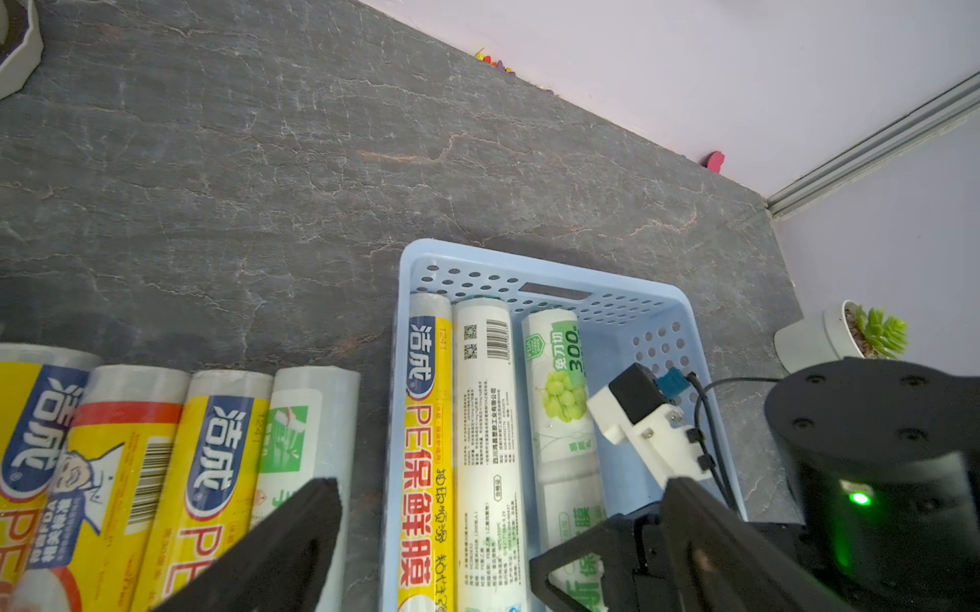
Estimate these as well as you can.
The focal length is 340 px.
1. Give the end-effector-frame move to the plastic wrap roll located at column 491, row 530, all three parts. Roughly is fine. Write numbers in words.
left by zero centimetres; down by thirteen centimetres; forward by seven centimetres
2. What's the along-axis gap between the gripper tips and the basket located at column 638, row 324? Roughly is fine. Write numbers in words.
twenty-four centimetres
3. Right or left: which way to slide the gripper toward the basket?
right
